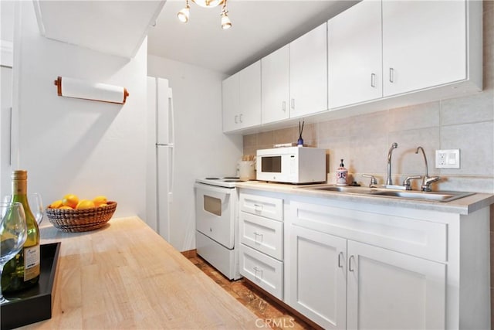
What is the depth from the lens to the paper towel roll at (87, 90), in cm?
128.8
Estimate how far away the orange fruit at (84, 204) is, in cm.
109.3
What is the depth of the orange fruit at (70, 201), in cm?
112.1
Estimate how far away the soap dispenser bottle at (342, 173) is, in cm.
202.0
